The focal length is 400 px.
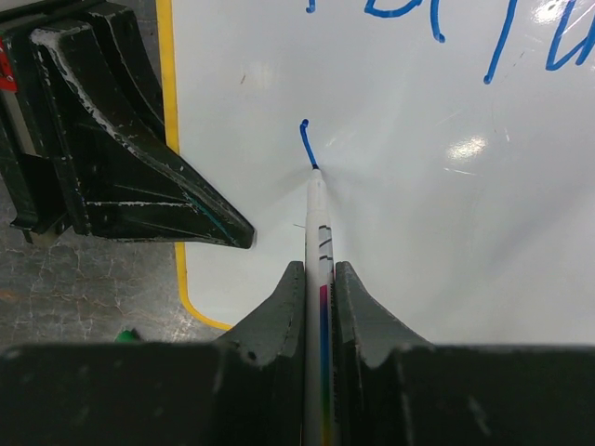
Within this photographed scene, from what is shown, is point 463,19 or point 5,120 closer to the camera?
point 463,19

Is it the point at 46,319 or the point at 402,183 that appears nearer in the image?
the point at 402,183

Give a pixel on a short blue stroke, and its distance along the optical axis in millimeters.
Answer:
(310, 154), 179 millimeters

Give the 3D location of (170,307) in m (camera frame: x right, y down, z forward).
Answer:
(-0.092, 0.061, 0.299)

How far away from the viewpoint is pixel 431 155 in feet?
0.544

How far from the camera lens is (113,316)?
0.300 m

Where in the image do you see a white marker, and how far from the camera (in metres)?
(316, 223), 0.152 metres

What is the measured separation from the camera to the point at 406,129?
16.2 cm

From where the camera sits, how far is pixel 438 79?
14.6 cm

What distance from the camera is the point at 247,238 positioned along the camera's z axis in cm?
21.4

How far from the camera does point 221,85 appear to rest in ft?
0.553

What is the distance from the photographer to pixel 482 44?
13.6cm

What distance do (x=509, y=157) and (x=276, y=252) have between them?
0.125 metres

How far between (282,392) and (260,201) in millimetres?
147

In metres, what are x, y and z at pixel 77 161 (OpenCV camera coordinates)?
(-0.095, -0.027, 0.181)

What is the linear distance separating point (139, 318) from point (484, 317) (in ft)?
0.769

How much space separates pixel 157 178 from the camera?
0.194m

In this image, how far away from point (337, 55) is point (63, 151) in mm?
120

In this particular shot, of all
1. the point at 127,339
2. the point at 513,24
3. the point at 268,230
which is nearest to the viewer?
the point at 513,24
